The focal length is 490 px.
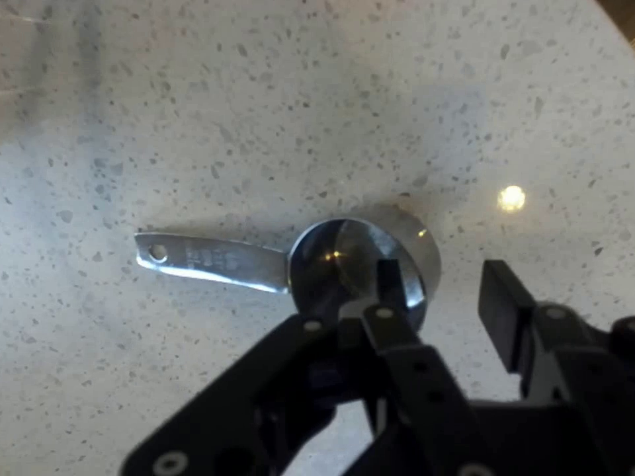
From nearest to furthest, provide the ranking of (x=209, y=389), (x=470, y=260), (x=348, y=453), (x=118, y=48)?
(x=209, y=389) < (x=118, y=48) < (x=470, y=260) < (x=348, y=453)

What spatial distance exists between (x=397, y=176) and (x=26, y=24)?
5.48 inches

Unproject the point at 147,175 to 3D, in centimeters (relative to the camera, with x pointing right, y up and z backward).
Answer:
(-6.5, 2.4, -19.1)

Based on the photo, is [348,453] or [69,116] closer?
[69,116]

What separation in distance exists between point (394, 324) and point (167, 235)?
11.1 cm

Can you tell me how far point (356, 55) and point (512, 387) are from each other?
6.49 inches

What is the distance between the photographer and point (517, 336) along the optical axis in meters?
0.132

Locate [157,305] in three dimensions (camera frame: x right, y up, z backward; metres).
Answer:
(-0.068, -0.029, -0.214)

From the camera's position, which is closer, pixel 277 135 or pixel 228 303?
pixel 277 135

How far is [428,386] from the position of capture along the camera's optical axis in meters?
0.090

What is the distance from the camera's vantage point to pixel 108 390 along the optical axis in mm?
233

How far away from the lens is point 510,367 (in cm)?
13.7

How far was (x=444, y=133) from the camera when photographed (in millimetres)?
180

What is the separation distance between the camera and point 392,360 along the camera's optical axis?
0.324ft

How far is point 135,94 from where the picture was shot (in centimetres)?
18.0

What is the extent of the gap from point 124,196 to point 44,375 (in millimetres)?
100

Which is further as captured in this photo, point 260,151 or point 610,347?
point 260,151

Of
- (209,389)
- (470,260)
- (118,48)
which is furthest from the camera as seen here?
(470,260)

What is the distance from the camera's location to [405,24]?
16.6 cm

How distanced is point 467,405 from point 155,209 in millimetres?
150

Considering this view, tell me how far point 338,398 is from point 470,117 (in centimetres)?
11.4

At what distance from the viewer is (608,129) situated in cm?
17.7

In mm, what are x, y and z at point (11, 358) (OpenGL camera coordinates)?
(-136, -54, -228)
